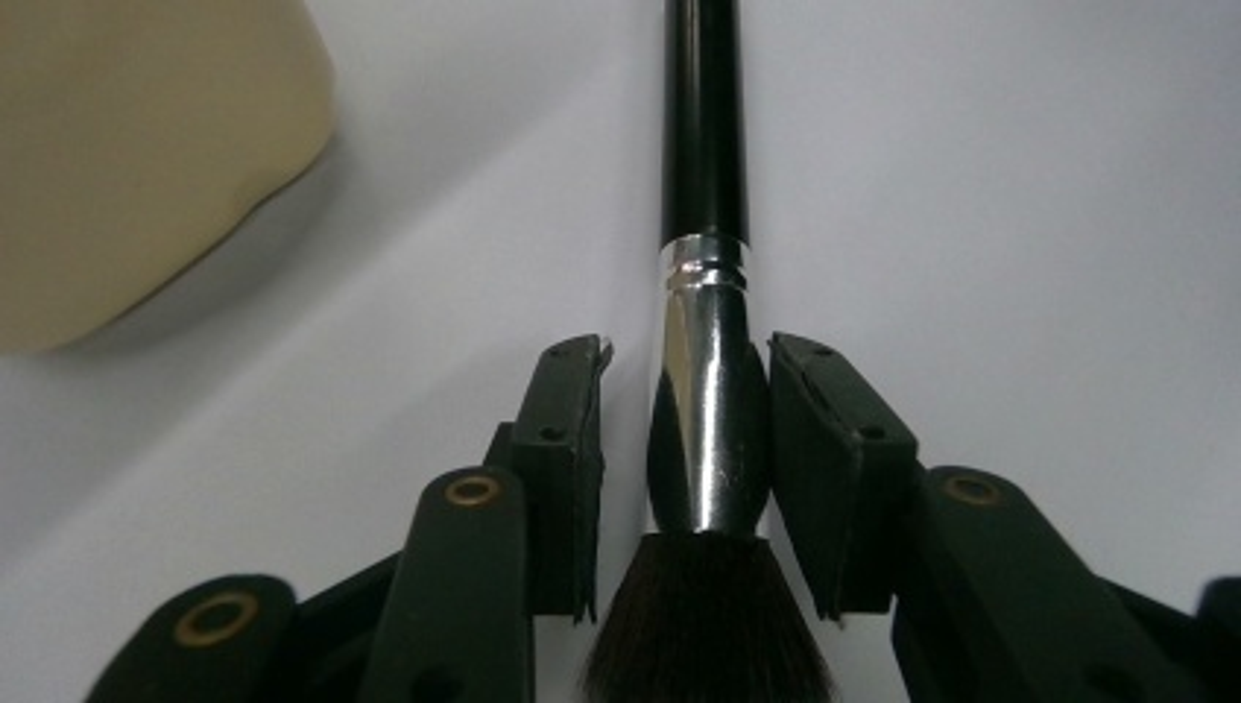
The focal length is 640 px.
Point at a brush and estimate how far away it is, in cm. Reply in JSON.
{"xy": [703, 637], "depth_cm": 7.0}
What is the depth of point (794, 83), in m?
0.14
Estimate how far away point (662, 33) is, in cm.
14.8
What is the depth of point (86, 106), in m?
0.09
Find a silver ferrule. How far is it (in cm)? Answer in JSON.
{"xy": [709, 417], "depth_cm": 8.5}
